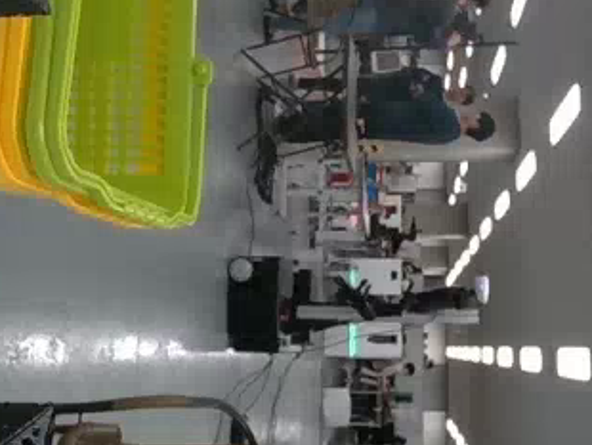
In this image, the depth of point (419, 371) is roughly eight hundred fifty-nine centimetres.
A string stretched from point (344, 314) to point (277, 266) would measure fifty-one centimetres.
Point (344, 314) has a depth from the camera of four hundred seventy-one centimetres.
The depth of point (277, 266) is four hundred sixty-nine centimetres.
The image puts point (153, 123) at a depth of sixty-two centimetres.
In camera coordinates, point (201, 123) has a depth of sixty-three centimetres.
